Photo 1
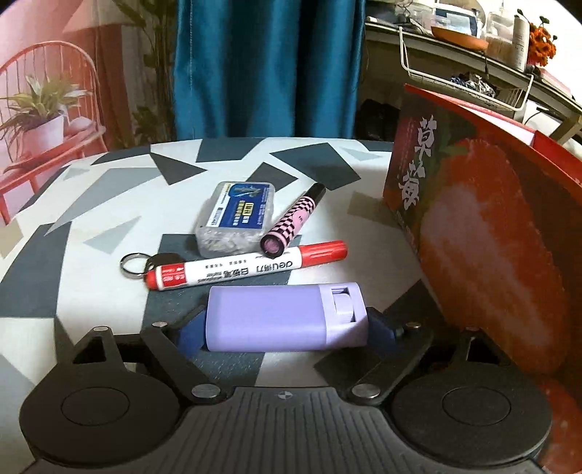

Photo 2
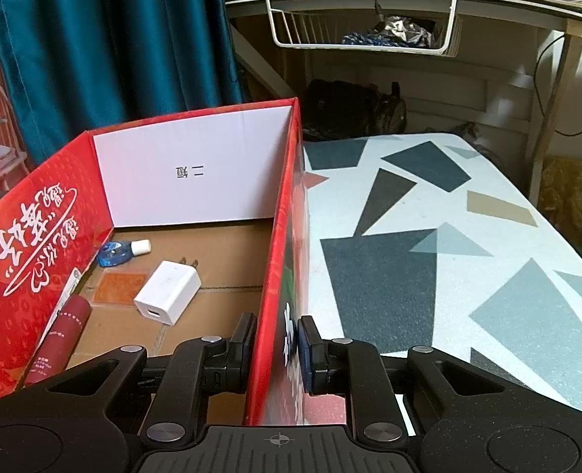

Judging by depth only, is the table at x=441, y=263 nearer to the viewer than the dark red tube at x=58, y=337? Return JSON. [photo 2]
{"result": false}
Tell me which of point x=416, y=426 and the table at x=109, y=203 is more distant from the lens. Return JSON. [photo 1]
{"result": "table at x=109, y=203"}
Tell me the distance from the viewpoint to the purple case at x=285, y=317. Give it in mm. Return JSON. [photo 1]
{"result_mm": 127}
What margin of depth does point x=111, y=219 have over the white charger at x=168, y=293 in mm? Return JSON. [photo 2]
{"result_mm": 102}
